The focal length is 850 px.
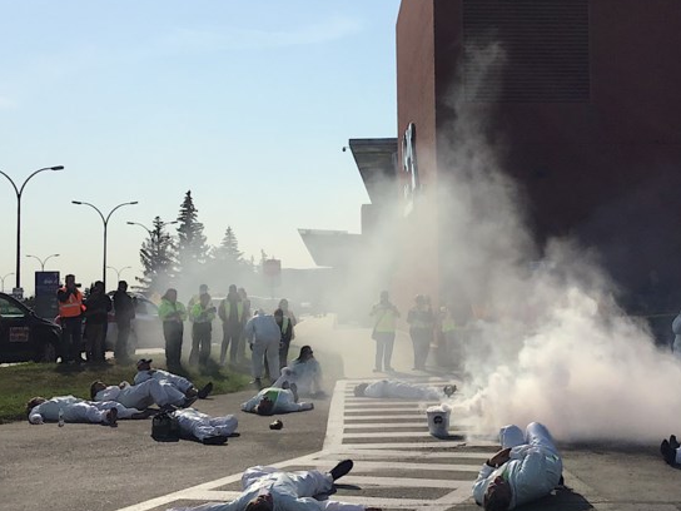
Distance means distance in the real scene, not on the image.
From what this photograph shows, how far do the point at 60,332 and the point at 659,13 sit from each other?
1726cm

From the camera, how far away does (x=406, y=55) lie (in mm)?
32046

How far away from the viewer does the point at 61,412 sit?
13.0 meters

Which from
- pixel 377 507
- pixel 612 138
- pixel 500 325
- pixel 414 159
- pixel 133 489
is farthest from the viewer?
pixel 414 159

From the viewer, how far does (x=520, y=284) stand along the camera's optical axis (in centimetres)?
2128

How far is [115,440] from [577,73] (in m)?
16.3

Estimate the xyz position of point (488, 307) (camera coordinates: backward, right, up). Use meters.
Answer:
(-20.39, 3.61, -1.27)

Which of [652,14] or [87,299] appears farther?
[652,14]

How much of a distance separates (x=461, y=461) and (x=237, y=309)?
12.2 meters

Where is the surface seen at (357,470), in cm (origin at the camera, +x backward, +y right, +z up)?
(-895, 19, -225)

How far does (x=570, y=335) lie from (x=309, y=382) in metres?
5.70

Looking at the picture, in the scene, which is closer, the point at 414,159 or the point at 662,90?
the point at 662,90

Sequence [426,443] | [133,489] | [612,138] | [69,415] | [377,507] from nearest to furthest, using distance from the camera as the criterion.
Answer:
[377,507] < [133,489] < [426,443] < [69,415] < [612,138]

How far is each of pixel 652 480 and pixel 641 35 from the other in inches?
689

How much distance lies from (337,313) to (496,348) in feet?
117

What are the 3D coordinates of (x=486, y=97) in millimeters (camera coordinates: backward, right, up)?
(-22733, 3965, 4311)

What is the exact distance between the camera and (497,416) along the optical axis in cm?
1107

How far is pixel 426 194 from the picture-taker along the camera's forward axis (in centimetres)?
2462

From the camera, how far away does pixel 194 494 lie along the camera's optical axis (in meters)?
7.88

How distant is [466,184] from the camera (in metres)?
22.6

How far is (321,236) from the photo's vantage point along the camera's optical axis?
5919 cm

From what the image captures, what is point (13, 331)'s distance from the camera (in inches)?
742

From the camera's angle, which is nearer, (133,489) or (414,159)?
(133,489)
